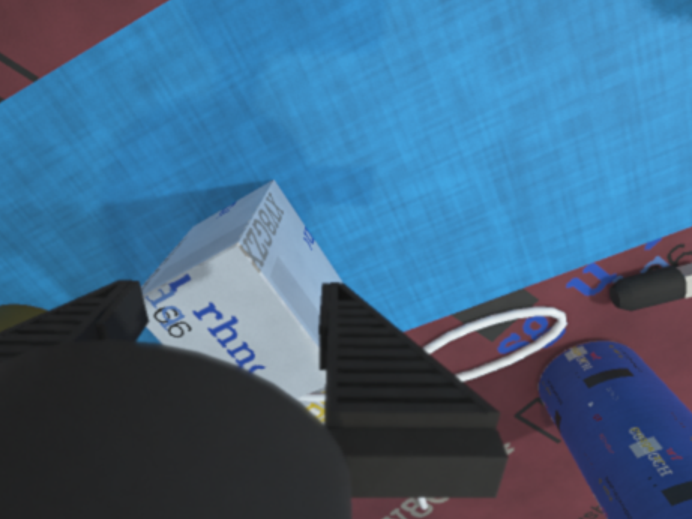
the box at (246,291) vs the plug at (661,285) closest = The box
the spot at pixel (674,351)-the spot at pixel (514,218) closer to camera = The spot at pixel (514,218)
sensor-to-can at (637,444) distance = 8 inches
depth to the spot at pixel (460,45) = 7 inches
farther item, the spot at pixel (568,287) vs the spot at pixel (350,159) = The spot at pixel (568,287)
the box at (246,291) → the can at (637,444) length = 8 inches
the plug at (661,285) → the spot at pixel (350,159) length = 7 inches
